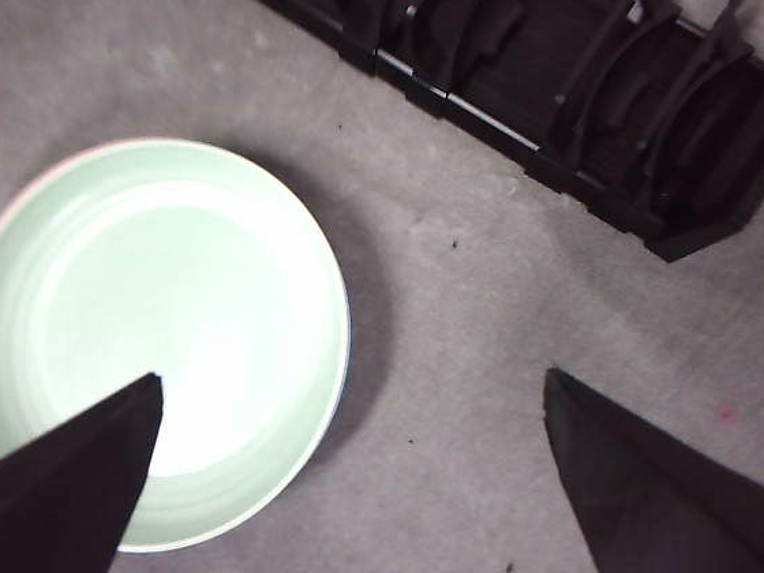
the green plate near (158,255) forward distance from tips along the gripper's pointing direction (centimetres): 22
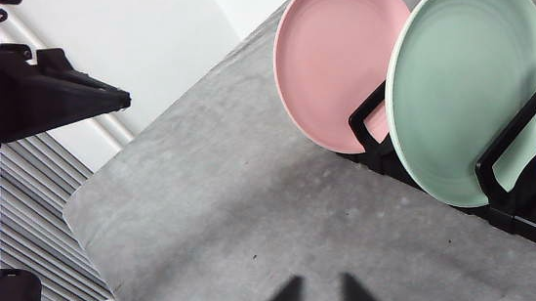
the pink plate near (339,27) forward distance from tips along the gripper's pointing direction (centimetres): 44
